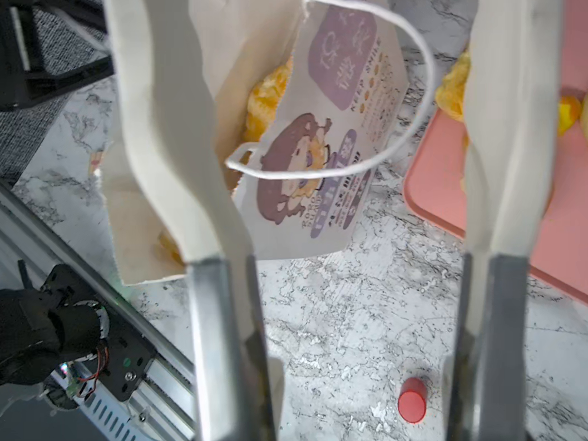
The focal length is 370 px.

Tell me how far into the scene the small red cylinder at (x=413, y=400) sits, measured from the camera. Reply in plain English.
Its depth is about 385 mm.
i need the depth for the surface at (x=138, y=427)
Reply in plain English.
543 mm from the camera.
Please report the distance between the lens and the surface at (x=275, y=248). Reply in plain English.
277 mm, roughly.
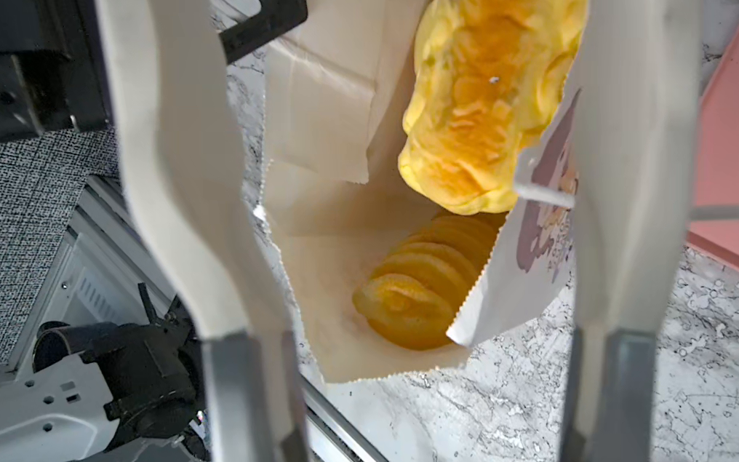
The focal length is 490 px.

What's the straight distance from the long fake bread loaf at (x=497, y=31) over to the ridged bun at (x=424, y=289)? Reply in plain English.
approx 96 mm
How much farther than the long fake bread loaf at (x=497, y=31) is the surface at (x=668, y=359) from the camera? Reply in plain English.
Depth difference is 171 mm.
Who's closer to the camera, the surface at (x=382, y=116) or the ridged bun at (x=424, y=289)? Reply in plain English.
The ridged bun at (x=424, y=289) is closer to the camera.
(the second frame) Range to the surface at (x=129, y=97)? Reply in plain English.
Approximately 70 mm.
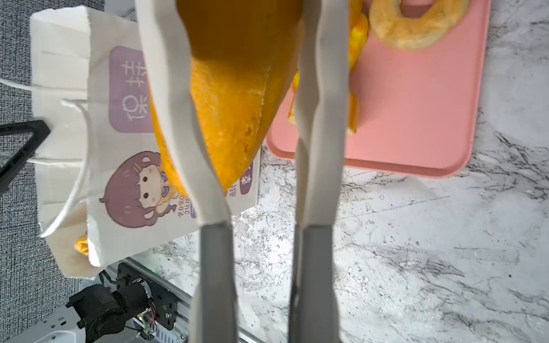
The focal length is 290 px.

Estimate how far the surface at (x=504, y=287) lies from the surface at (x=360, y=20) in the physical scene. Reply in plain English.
They're about 331 mm apart.
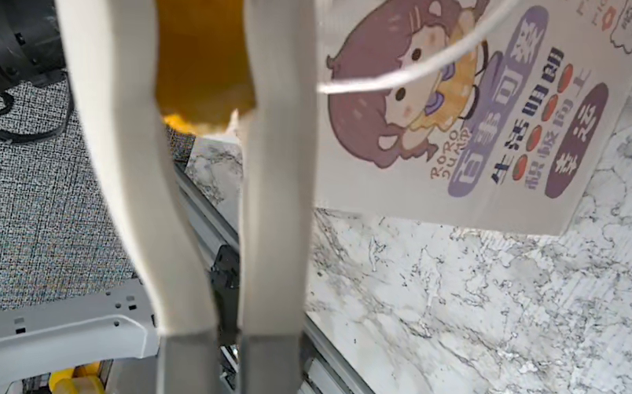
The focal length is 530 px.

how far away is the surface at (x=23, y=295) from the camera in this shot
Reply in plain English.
Its depth is about 776 mm.
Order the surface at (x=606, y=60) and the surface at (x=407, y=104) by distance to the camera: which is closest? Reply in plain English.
The surface at (x=407, y=104) is closest.
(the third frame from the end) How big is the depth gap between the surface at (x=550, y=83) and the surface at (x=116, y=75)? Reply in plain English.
101 mm more distance.
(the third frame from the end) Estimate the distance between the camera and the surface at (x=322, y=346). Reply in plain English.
That's 187 mm.
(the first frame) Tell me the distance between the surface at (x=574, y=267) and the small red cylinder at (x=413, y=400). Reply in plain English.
Roughly 215 mm.
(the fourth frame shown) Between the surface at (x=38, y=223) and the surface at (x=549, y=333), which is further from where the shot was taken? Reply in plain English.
Looks like the surface at (x=38, y=223).
